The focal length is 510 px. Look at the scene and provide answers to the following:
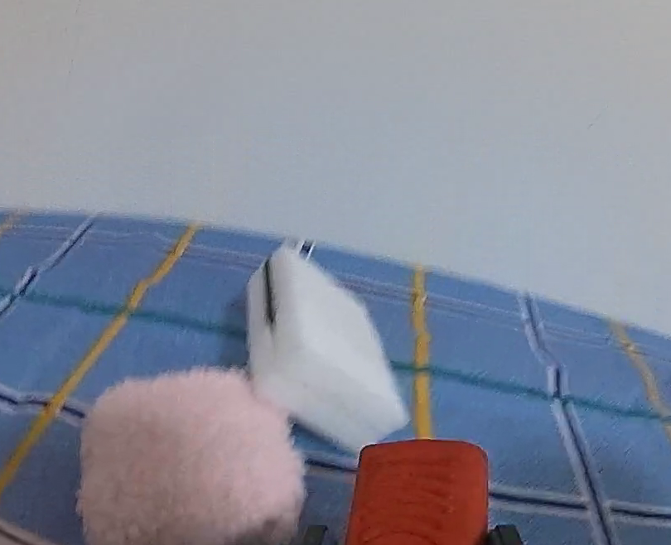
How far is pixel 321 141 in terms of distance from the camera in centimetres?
33.3

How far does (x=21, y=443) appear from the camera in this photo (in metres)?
0.17

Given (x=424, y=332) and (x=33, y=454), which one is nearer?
(x=33, y=454)

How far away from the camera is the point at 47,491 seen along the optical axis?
0.491 feet

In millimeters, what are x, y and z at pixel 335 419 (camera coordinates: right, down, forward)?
(0, 53, 183)

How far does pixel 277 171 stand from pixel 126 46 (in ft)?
0.47

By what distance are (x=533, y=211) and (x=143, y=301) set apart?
25.6 centimetres

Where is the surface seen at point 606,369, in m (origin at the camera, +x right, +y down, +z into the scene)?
(0.171, 0.056, 0.290)

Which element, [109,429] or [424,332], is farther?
[424,332]

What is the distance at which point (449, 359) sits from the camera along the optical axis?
0.27 m

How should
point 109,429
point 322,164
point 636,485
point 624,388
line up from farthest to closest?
point 322,164 > point 624,388 > point 636,485 > point 109,429

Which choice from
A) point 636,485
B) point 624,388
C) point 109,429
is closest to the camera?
point 109,429

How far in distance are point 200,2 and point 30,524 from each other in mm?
301

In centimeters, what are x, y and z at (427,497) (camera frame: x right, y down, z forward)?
(2.0, 5.0, 10.7)

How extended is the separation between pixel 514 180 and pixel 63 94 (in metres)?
0.32

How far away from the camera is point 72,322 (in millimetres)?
247

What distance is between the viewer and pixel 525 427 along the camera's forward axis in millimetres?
225

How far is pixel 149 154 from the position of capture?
1.123 feet

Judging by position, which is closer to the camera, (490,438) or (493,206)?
(490,438)

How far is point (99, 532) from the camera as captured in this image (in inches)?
4.82

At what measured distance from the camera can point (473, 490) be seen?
0.351 ft

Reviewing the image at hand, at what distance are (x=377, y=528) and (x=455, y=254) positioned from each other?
0.28m

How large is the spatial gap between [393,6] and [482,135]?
0.10 m
